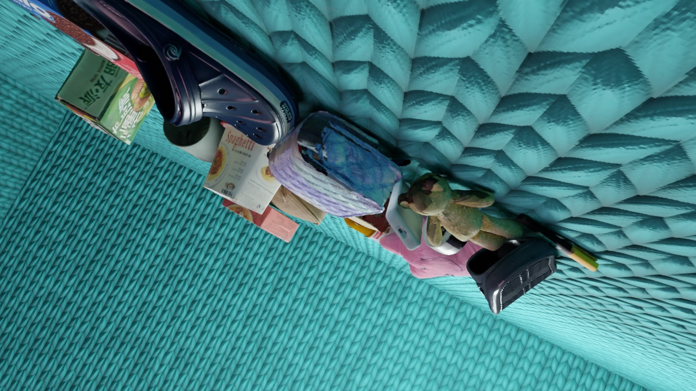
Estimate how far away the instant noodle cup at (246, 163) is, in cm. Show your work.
Edge pixels: (215, 154), (280, 186)
Physical size across the line of sight: about 11.2 cm
Size in the image = sqrt((280 - 215)^2 + (186 - 154)^2) = 72 px
Focal length: about 500 px
Distance = focal length * physical size / size in the image = 500 * 11.2 / 72 = 77.8 cm
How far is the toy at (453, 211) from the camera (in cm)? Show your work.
Edge pixels: (401, 195), (521, 236)
Physical size across the line of sight: about 14.7 cm
Size in the image = sqrt((521 - 401)^2 + (236 - 195)^2) = 127 px
Distance = focal length * physical size / size in the image = 500 * 14.7 / 127 = 57.9 cm
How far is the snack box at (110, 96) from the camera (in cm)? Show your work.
Edge pixels: (68, 74), (144, 119)
Physical size across the line of sight: about 13.0 cm
Size in the image = sqrt((144 - 68)^2 + (119 - 74)^2) = 88 px
Distance = focal length * physical size / size in the image = 500 * 13.0 / 88 = 73.9 cm
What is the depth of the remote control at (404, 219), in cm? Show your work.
Edge pixels: (393, 188), (419, 246)
Physical size across the line of sight: about 8.0 cm
Size in the image = sqrt((419 - 393)^2 + (246 - 188)^2) = 64 px
Distance = focal length * physical size / size in the image = 500 * 8.0 / 64 = 62.5 cm
